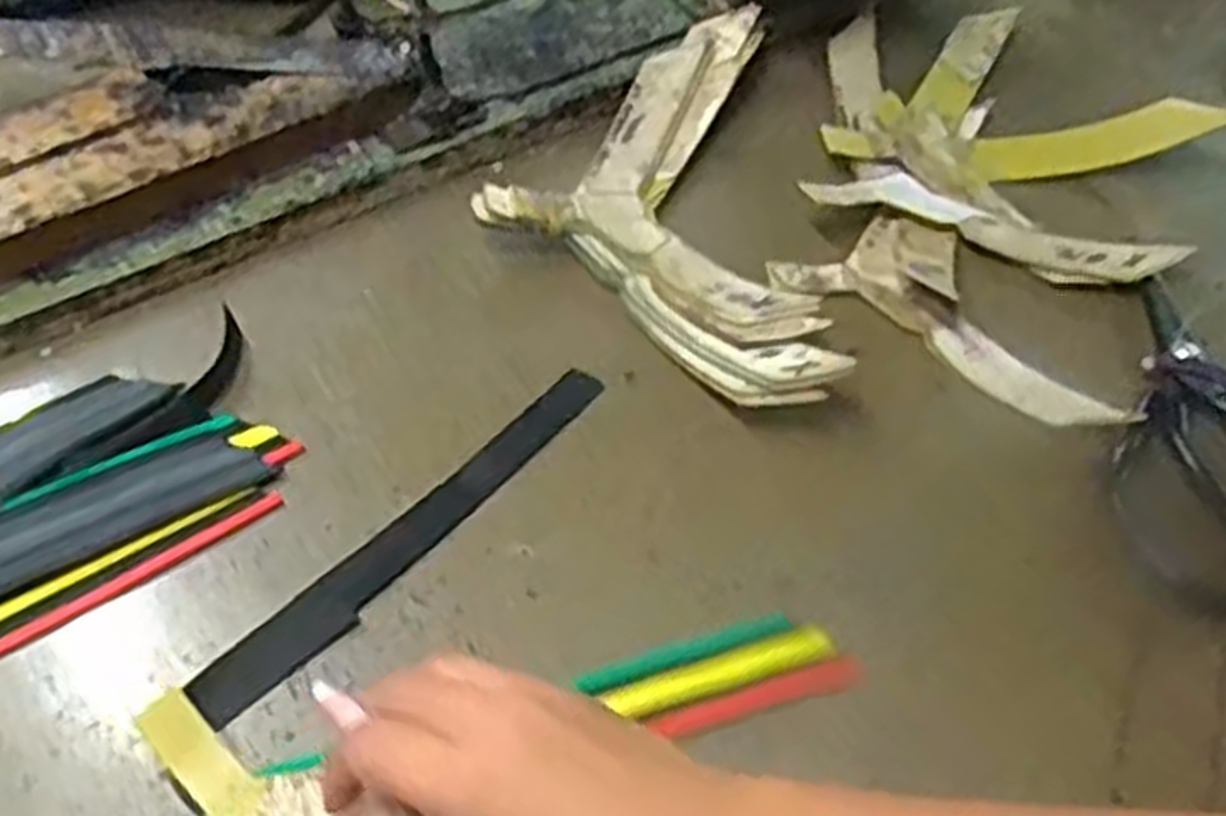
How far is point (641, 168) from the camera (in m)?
0.521
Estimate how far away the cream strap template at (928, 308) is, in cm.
51.3
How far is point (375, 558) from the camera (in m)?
0.446
